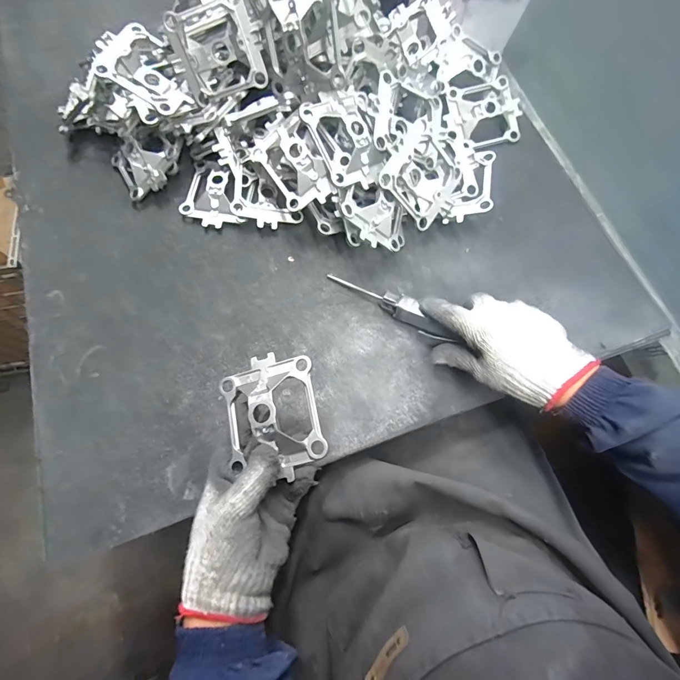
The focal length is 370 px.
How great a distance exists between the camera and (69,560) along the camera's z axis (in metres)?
0.39

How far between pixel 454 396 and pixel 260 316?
10.47 inches

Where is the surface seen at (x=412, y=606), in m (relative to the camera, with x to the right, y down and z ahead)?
(0.065, 0.239, 0.334)

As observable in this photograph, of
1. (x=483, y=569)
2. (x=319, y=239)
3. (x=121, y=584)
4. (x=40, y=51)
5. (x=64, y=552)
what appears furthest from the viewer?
(x=121, y=584)

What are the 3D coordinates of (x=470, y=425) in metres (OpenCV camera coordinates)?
(0.171, 0.111, 0.485)

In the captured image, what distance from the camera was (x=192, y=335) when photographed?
47.6 cm

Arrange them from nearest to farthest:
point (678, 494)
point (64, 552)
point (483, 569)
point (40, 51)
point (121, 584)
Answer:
point (678, 494)
point (483, 569)
point (64, 552)
point (40, 51)
point (121, 584)

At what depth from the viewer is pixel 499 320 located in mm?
395

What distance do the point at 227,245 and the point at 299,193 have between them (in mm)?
130

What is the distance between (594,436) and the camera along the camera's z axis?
1.070 feet

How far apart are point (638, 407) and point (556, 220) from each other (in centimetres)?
31.1

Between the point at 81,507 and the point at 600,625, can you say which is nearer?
the point at 600,625

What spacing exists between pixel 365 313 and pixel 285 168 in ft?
0.72

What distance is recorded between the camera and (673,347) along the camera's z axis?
0.47 meters

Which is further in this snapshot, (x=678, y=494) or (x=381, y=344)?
(x=381, y=344)

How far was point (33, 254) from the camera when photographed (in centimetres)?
50.3

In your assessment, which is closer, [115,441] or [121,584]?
[115,441]

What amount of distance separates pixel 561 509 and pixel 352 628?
0.27 meters

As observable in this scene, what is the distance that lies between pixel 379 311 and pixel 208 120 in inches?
13.17

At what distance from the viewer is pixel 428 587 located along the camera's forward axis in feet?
1.12

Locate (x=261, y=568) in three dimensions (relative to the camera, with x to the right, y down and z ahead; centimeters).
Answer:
(-6.6, 19.2, 31.3)

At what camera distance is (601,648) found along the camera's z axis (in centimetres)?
26.9

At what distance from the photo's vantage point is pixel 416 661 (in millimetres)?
291
